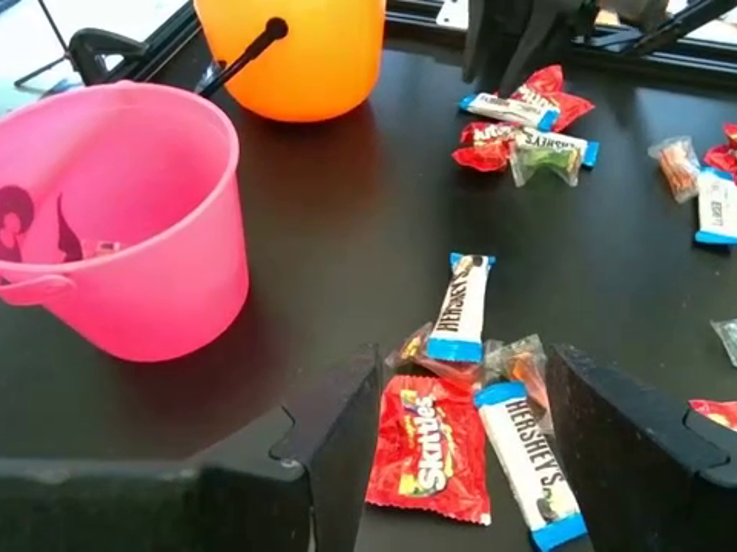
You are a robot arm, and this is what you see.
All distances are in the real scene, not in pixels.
<question>What is the distance between the spot at pixel (195, 135) and the spot at pixel (287, 250), measured point to point?</question>
<answer>10.5 centimetres</answer>
<question>The spot at pixel (29, 292) is how far from the spot at pixel (338, 416)?</question>
<answer>22.4 centimetres</answer>
<question>Which sits closer to the camera, the spot at pixel (195, 135) or the spot at pixel (62, 500), in this frame?</question>
<answer>the spot at pixel (62, 500)</answer>
<question>what depth is the spot at pixel (338, 416) at</question>
<answer>7.0 centimetres</answer>
<question>The spot at pixel (714, 410) and the spot at pixel (29, 292): which is further from the camera?</question>
<answer>the spot at pixel (714, 410)</answer>
